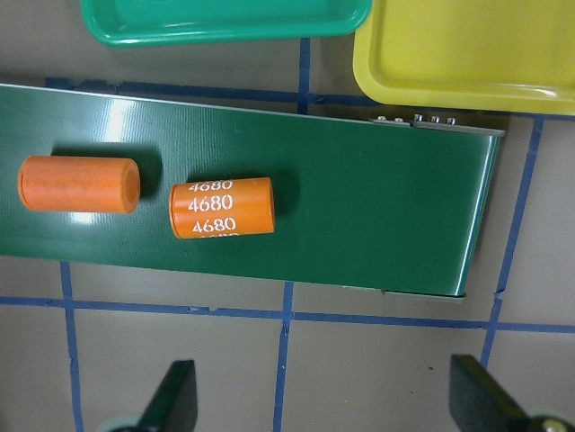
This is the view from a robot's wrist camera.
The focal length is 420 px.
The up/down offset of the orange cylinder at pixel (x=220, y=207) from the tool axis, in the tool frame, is 4 cm up.
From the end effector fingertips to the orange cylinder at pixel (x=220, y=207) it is 20 cm.
